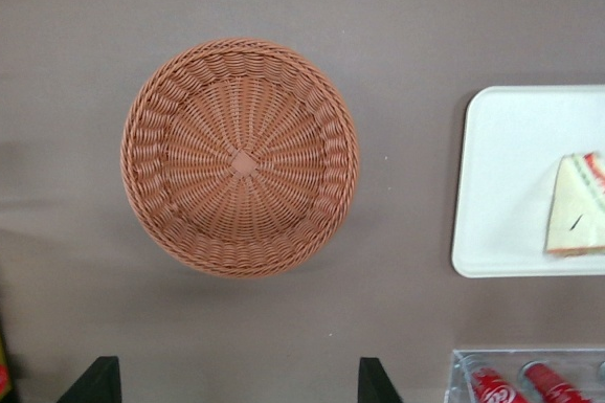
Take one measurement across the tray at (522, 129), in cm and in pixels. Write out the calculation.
Physical span ≈ 26.8 cm
Edges: (528, 87), (528, 275)
Span in pixels = 275 - 87 = 188 px
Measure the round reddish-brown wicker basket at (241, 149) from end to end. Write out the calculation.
Physical span ≈ 28.7 cm
Edges: (239, 39), (239, 276)
Span in pixels = 276 - 39 = 237 px
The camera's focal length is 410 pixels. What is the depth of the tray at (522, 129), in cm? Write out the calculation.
Distance = focal length * physical span / span in pixels = 410 * 26.8 / 188 = 58.4 cm
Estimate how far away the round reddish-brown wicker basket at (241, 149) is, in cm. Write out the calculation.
Distance = focal length * physical span / span in pixels = 410 * 28.7 / 237 = 49.6 cm
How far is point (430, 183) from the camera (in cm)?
56.7
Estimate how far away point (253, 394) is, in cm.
64.6
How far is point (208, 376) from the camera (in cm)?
63.6
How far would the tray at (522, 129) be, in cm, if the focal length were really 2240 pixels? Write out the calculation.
Distance = focal length * physical span / span in pixels = 2240 * 26.8 / 188 = 319.3 cm
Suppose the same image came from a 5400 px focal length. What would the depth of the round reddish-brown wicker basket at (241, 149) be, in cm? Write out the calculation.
Distance = focal length * physical span / span in pixels = 5400 * 28.7 / 237 = 653.9 cm
